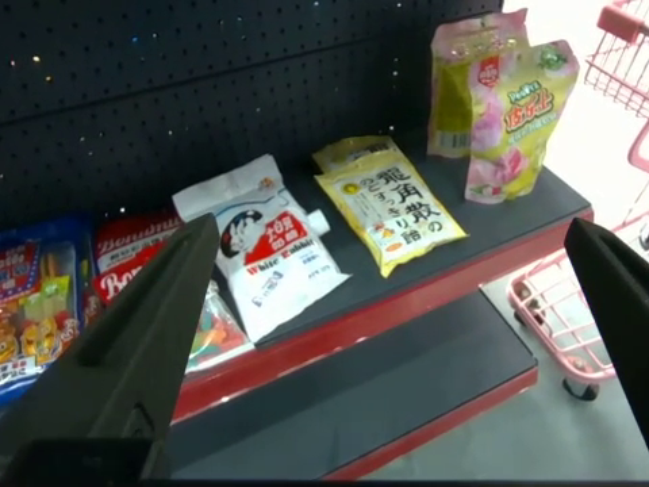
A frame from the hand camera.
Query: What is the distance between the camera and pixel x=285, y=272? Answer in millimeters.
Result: approx. 528 mm
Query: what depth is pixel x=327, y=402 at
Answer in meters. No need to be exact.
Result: approx. 0.84 m
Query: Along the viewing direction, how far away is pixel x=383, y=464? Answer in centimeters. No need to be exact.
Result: approx. 81 cm
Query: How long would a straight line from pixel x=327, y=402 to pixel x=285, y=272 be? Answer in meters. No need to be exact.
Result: approx. 0.41 m
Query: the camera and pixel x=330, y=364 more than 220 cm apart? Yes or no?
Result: no
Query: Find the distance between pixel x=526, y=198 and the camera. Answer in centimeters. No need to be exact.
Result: approx. 64 cm
